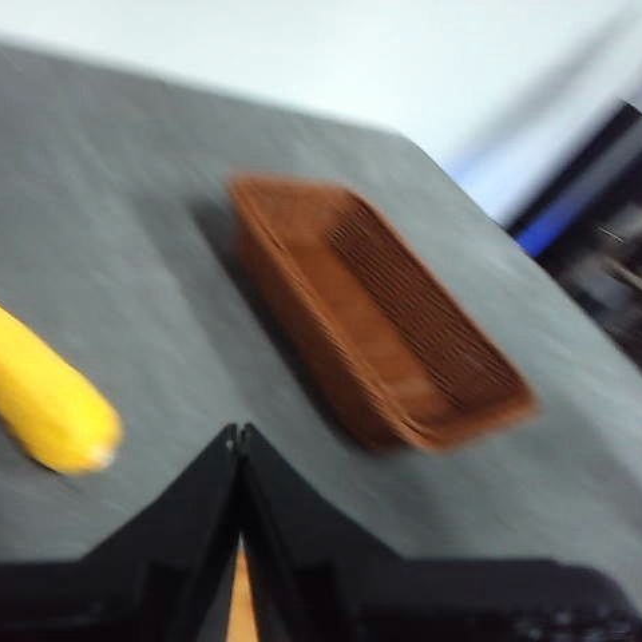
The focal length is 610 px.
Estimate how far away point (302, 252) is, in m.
0.628
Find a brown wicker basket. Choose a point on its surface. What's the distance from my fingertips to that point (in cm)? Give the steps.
Where the fingertips would meet: pixel (238, 444), depth ≈ 13.3 cm
Brown wicker basket: pixel (408, 371), depth ≈ 56.4 cm
Forward = object depth − fingertip depth = 56.4 − 13.3 = 43.1 cm
Right of the fingertips ≈ 15.8 cm
Down from the fingertips ≈ 1.9 cm
Total distance = √(forward² + right² + down²) = √(43.1² + 15.8² + 1.9²) = 45.9 cm
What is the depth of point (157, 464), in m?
0.364
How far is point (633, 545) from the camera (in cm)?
55.1
